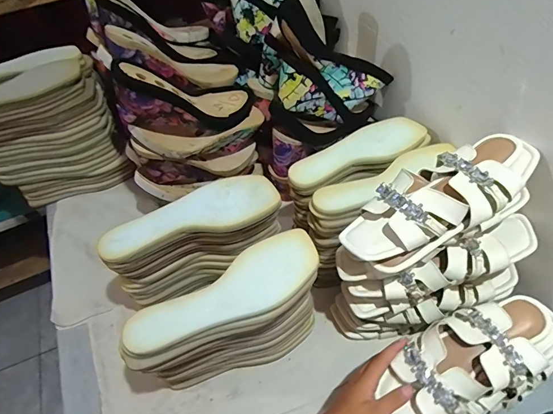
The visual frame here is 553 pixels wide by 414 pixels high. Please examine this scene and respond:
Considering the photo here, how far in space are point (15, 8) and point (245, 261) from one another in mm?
739

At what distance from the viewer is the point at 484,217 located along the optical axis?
1.421ft

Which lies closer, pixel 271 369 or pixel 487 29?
pixel 487 29

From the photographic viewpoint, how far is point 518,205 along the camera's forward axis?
452mm

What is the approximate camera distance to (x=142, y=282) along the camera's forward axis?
0.552m

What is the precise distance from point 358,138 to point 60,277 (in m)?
0.584

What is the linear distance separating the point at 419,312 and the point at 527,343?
13.1 centimetres

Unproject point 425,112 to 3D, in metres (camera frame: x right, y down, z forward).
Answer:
(0.246, -0.156, 0.626)

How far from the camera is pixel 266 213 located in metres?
0.520

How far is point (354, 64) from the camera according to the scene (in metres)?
0.629

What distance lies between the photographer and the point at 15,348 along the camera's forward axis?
4.311ft

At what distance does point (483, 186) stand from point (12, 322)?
61.69 inches

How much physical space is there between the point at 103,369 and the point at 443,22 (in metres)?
0.710

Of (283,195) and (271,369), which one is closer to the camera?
(271,369)

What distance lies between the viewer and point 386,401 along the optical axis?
0.439m

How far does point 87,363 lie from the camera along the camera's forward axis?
0.596m

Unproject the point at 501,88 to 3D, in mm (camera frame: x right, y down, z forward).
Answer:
(283, -149, 476)

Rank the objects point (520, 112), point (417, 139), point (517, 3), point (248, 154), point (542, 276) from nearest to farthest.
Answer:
1. point (517, 3)
2. point (520, 112)
3. point (542, 276)
4. point (417, 139)
5. point (248, 154)

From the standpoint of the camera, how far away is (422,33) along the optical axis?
57.0cm

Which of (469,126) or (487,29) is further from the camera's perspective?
(469,126)

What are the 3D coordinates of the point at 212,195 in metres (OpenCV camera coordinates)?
(-0.090, -0.016, 0.526)

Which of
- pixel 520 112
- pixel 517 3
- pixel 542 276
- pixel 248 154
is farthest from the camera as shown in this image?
pixel 248 154

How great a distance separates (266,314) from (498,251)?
0.305 metres
